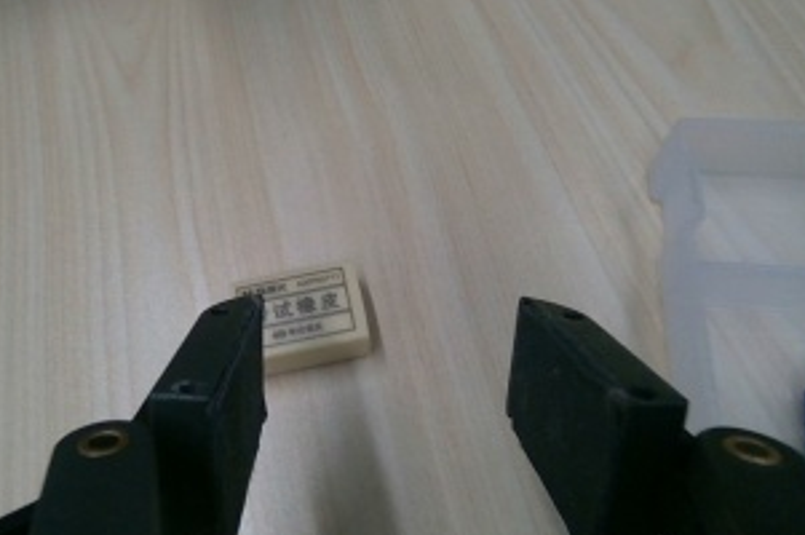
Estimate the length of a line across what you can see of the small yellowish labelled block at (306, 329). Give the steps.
Physical size ~ 2.4 cm
Edges: (295, 270), (313, 364)
Apparent size = sqrt((313 - 295)**2 + (364 - 270)**2) = 96 px
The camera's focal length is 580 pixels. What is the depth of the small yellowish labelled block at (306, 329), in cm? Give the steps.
Distance = focal length * physical size / apparent size = 580 * 2.4 / 96 = 14.5 cm
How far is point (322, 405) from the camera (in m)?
0.144
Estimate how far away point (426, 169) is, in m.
0.171
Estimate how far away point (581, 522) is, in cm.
7.6
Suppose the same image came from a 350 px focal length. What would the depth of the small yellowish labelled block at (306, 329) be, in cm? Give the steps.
Distance = focal length * physical size / apparent size = 350 * 2.4 / 96 = 8.8 cm
